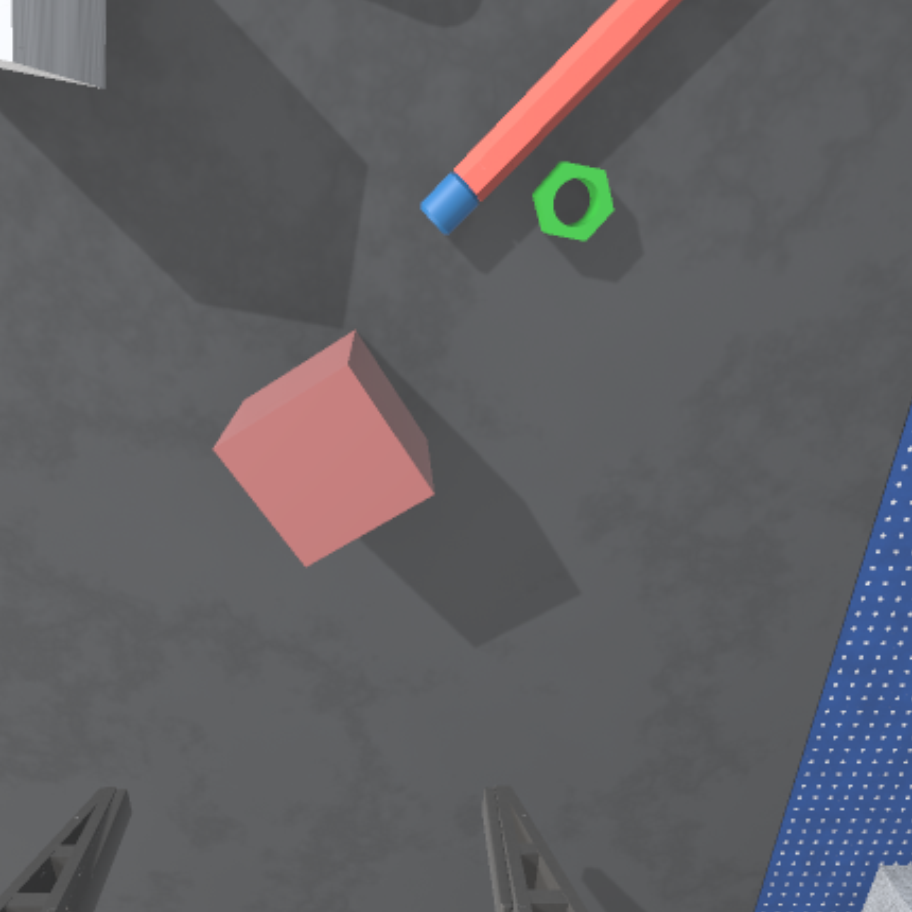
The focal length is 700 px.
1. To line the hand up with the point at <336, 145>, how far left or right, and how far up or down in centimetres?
right 0.2 cm, up 10.6 cm
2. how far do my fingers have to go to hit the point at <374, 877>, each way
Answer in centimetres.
right 0.8 cm, down 14.4 cm, forward 8.6 cm
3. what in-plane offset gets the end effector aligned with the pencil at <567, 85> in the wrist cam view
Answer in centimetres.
right 5.4 cm, up 11.8 cm
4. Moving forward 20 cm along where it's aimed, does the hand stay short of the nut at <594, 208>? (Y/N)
N
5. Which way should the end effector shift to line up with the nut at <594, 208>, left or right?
right
